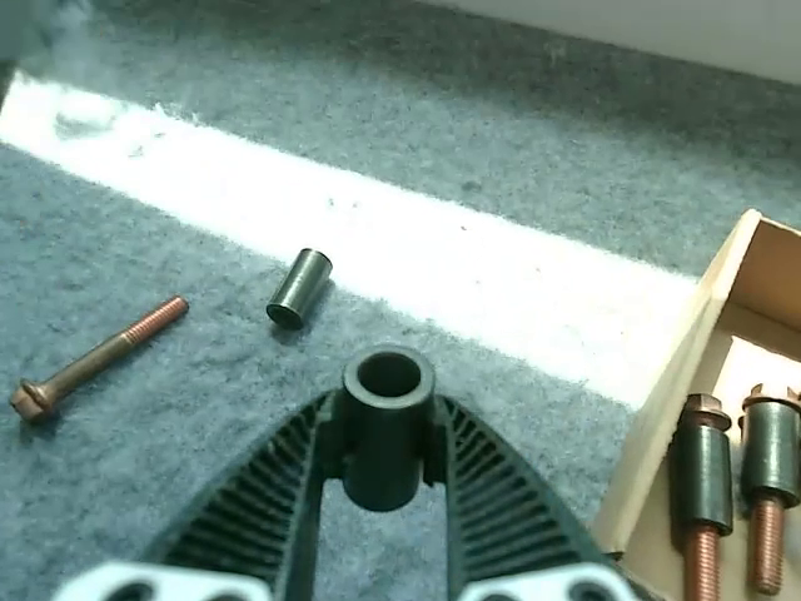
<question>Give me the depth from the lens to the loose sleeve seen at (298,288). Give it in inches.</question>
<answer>9.7 in</answer>
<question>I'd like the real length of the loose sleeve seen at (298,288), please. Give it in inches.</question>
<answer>1.5 in</answer>
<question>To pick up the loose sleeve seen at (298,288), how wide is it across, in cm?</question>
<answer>1.6 cm</answer>
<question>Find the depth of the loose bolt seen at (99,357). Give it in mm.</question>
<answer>232 mm</answer>
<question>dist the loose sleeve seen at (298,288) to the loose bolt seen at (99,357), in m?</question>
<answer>0.084 m</answer>
